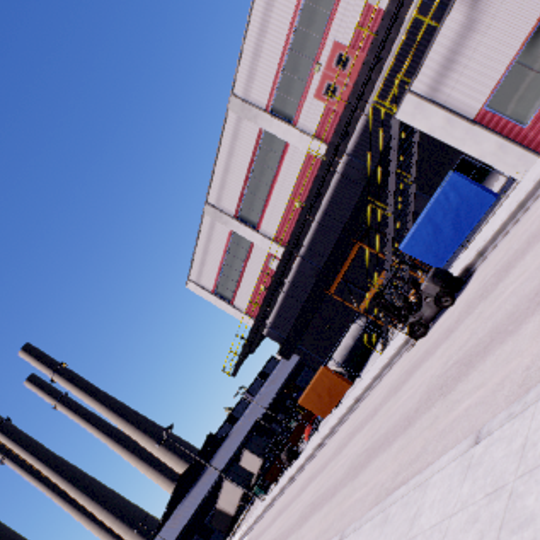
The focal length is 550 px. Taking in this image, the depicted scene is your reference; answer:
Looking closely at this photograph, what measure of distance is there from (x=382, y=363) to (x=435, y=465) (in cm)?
1661

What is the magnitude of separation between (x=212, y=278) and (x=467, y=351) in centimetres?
3197

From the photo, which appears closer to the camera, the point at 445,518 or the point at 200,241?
the point at 445,518

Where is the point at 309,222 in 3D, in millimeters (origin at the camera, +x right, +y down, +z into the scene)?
(2258, -2704, 36276)

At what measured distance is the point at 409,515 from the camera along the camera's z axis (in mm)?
8395

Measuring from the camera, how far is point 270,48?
31727mm

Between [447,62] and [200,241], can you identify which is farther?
[200,241]

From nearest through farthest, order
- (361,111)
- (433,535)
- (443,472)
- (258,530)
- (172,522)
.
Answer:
(433,535)
(443,472)
(361,111)
(258,530)
(172,522)

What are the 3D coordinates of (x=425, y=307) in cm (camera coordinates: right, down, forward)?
(524, 147, 1980)

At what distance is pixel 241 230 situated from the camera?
39346 mm

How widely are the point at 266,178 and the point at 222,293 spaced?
458 inches

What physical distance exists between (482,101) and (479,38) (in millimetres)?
1932

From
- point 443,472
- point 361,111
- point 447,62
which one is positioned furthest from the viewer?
point 361,111

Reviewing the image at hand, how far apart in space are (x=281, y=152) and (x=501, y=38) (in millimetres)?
16617

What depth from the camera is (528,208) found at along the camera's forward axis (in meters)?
17.7

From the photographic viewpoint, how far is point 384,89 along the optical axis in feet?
99.2

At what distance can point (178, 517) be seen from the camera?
226ft

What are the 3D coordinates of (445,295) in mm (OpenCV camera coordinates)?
(5705, 1032, 19175)

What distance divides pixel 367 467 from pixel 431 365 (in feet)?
11.3

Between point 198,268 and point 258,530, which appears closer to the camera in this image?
point 258,530

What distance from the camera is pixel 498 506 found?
19.7 ft

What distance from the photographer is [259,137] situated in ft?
114

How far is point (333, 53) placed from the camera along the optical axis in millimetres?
30362
